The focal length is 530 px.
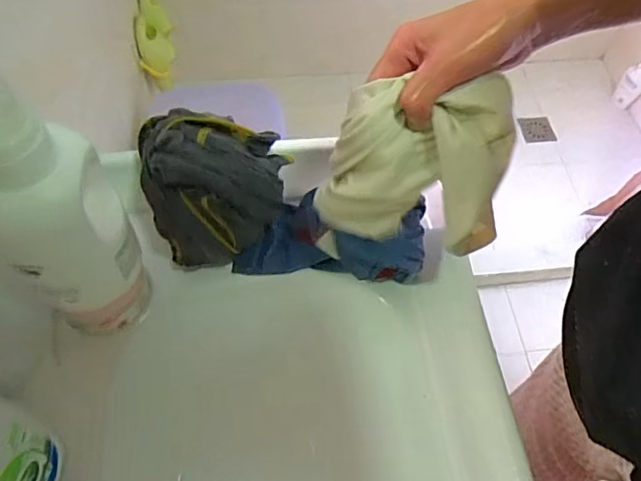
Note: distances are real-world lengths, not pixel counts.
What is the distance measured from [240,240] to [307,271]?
7.9 cm

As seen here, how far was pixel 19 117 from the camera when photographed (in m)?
0.310

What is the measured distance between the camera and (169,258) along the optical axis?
555mm

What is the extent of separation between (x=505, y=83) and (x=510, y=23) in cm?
3.8

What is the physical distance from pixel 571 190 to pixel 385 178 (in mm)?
1468

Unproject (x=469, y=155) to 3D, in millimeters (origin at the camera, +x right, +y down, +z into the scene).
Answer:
(101, -57, 358)

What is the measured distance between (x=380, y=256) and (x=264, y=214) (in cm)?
12.1

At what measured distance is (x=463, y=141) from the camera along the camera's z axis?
359 mm

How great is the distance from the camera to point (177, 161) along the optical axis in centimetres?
47.4

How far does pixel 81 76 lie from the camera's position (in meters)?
1.240

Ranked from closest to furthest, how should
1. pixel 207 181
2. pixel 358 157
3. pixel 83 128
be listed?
pixel 358 157
pixel 207 181
pixel 83 128

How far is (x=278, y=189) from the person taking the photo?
1.683ft

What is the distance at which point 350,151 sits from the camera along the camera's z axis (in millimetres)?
386

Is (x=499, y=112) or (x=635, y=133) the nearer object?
(x=499, y=112)

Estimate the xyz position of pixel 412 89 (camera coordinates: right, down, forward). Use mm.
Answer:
(63, -102, 357)

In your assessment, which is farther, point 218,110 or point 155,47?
point 218,110

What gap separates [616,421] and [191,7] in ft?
4.788

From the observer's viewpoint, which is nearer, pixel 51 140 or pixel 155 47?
pixel 51 140

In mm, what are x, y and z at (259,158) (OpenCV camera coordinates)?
(-60, -80, 515)

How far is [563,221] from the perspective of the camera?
1638 mm

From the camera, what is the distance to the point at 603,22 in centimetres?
36.0

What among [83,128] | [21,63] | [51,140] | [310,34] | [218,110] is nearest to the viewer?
[51,140]

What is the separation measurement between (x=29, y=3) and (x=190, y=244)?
0.906 m
